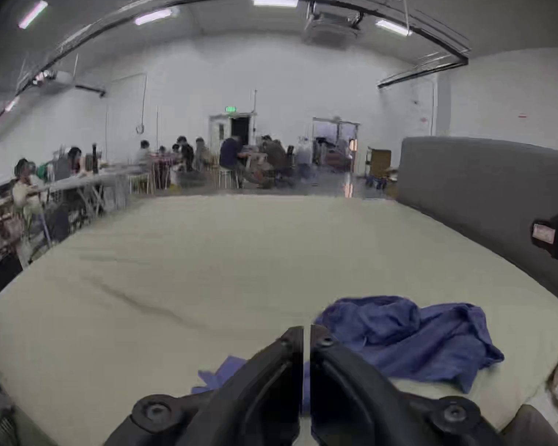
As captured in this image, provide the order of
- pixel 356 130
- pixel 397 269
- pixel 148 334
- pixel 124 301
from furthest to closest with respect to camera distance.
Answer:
pixel 356 130
pixel 397 269
pixel 124 301
pixel 148 334

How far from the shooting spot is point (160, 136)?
20.341 ft

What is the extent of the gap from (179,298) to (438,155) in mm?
1375

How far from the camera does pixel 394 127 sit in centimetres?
658.5

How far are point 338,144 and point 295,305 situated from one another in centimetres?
739.1

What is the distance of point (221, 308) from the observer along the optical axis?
1.254 ft

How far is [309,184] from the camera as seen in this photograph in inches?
210.42

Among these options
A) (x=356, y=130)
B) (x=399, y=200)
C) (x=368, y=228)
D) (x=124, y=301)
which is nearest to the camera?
(x=124, y=301)

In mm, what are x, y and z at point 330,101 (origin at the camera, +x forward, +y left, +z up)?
(6289, -1657, 4233)

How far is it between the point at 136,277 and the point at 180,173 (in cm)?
447.8

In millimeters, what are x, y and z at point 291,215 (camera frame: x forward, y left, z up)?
(983, -56, 37)

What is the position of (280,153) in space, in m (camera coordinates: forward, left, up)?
(4.233, -0.001, 1.467)

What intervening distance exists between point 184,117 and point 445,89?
9260 millimetres

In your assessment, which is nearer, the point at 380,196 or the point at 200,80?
the point at 380,196

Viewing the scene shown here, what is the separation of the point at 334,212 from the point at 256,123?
20.898 feet

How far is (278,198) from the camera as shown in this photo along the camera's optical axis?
131.9 cm

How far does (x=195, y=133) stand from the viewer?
6.33 metres

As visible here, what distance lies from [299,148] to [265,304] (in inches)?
273.51

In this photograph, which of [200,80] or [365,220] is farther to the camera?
[200,80]

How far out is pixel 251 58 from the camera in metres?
5.62

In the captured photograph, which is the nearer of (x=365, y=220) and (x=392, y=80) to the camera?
(x=365, y=220)

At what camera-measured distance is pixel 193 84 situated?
226.54 inches

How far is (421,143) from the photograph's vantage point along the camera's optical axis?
1090 mm
